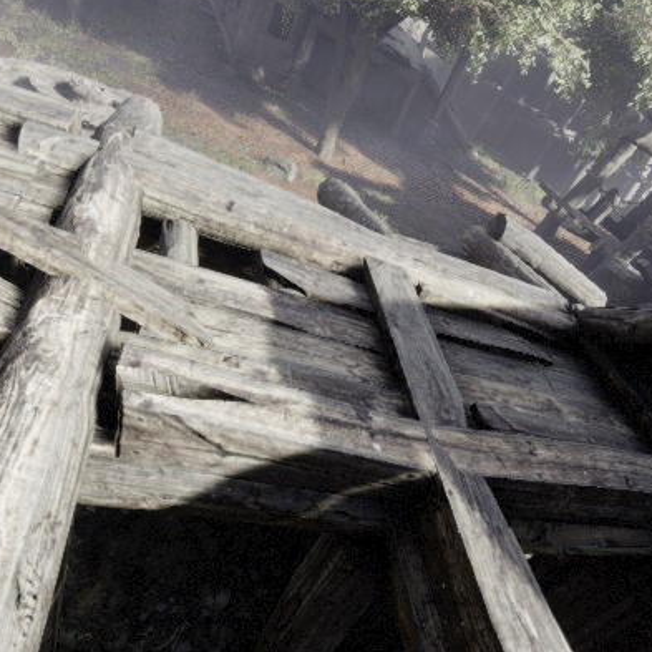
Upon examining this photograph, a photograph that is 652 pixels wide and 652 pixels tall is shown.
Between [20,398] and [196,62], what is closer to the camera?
[20,398]

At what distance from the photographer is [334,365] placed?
3.41 meters

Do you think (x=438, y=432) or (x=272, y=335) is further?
(x=272, y=335)

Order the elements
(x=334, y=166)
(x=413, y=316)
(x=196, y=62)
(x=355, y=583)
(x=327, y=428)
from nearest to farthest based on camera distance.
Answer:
(x=327, y=428), (x=355, y=583), (x=413, y=316), (x=334, y=166), (x=196, y=62)

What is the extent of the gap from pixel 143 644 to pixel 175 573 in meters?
0.74

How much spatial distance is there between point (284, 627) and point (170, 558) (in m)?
2.41

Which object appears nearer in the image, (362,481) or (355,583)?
(362,481)

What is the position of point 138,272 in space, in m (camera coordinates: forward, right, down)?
(3.23, -1.03, -0.27)

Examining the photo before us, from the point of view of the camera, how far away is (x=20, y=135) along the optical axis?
3.79m

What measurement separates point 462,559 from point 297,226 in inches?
112

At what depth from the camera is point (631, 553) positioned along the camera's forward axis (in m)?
3.63

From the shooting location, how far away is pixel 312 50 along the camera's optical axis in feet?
76.8

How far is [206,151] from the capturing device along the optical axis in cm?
1453

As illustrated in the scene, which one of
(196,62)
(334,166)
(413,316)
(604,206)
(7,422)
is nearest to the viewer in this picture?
(7,422)

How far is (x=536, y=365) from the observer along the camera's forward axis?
455cm

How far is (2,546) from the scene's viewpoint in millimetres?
1644

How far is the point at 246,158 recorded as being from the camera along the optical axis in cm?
1501

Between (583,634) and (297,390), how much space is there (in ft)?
13.1

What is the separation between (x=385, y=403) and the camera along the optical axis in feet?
10.4

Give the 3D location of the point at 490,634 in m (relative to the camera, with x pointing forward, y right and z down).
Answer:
(1.99, 0.68, 1.29)

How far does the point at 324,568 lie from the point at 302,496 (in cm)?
89

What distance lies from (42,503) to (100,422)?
0.74 meters

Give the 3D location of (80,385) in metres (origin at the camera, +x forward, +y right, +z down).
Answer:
(2.34, -1.00, 0.27)
